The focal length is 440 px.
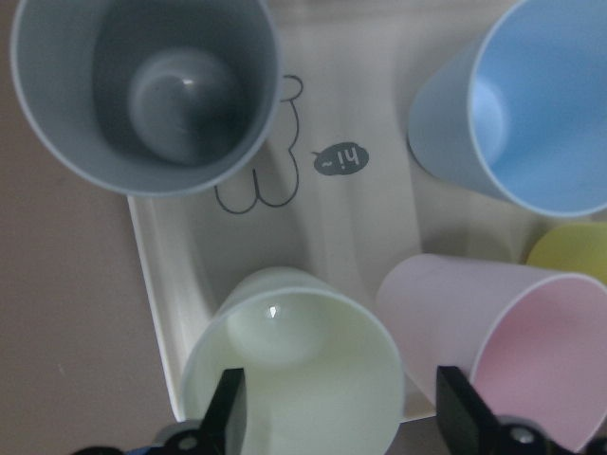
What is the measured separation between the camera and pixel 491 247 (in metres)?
0.254

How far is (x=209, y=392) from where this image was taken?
18.9cm

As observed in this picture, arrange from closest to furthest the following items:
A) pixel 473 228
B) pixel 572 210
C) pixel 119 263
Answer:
pixel 572 210
pixel 119 263
pixel 473 228

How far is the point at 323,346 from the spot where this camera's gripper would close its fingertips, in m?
0.077

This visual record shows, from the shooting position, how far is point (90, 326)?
0.228m

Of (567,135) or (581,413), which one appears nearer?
(581,413)

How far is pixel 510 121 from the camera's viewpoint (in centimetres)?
24.3

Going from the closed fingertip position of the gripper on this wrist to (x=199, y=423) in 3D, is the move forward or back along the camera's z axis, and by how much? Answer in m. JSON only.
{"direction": "back", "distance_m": 0.043}

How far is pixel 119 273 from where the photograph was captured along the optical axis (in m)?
0.226

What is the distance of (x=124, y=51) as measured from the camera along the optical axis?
19.1 cm

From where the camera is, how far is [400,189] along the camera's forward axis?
24.1 centimetres

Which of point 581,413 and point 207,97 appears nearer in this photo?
point 581,413

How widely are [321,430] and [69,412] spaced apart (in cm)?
13.5

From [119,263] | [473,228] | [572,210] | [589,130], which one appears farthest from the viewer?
[473,228]

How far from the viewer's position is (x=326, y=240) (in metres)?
0.237

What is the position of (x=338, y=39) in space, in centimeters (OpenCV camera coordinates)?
(1.6, -9.7, 22.6)

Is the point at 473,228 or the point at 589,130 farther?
the point at 473,228

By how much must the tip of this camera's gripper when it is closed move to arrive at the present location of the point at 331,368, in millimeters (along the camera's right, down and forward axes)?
(0, 13, 62)

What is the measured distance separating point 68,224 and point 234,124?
9.7cm

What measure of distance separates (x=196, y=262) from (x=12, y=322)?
0.316 ft

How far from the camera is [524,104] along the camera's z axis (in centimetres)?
23.3

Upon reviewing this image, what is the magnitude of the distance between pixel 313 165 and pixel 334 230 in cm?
3.7

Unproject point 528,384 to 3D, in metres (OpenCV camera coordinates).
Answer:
(0.104, 0.074, 0.206)

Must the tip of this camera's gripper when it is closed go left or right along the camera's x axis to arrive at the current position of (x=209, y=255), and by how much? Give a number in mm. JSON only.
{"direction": "left", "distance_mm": 64}

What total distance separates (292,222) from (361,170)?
0.153 feet

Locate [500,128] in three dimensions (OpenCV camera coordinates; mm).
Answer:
(108, -55, 247)

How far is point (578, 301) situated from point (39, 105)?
0.729ft
